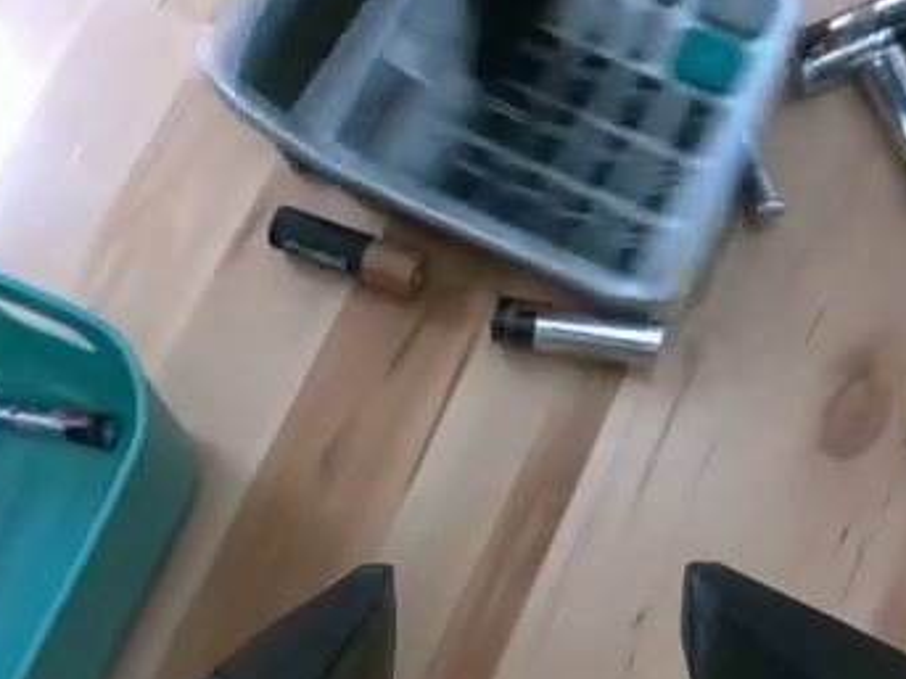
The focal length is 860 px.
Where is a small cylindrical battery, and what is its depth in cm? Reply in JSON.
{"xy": [342, 249], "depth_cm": 26.4}
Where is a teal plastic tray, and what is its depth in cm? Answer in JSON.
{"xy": [40, 516], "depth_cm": 25.7}
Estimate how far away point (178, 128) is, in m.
0.288
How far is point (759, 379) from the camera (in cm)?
25.5
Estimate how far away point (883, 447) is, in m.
0.248
